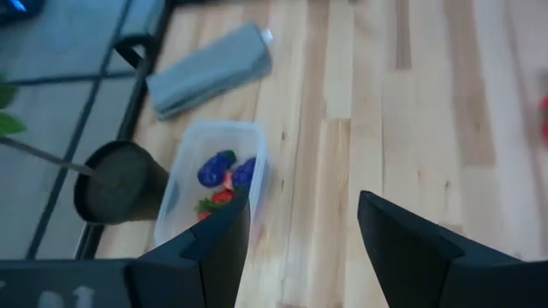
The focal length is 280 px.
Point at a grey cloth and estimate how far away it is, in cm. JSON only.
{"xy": [231, 63], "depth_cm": 50.6}
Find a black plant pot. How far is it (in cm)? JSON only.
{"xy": [118, 196], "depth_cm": 38.3}
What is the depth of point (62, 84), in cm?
208.7
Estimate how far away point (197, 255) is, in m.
0.061
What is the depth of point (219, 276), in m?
0.071
